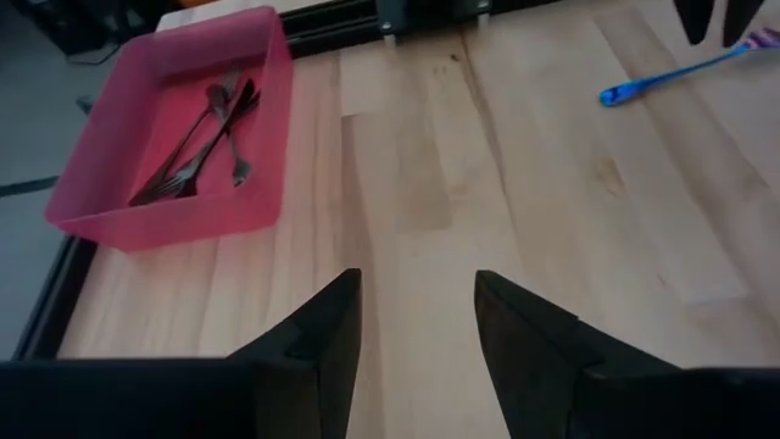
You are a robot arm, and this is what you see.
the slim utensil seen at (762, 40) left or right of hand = right
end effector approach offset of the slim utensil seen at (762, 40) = 284 millimetres
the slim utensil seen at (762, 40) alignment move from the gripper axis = right 314 millimetres, up 88 millimetres
